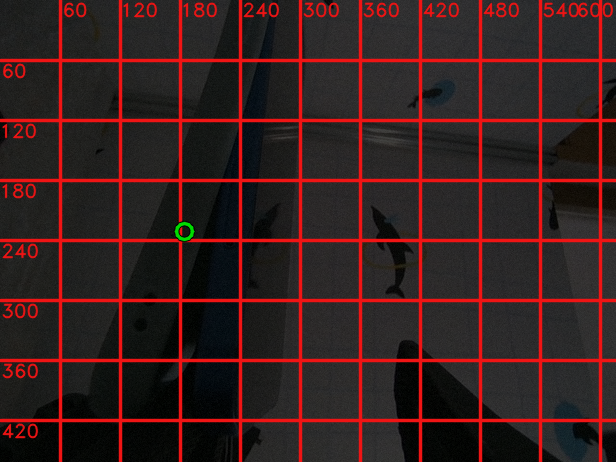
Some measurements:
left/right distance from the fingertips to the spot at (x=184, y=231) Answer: 1.0 inches left
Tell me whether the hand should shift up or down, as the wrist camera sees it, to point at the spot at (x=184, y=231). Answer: up
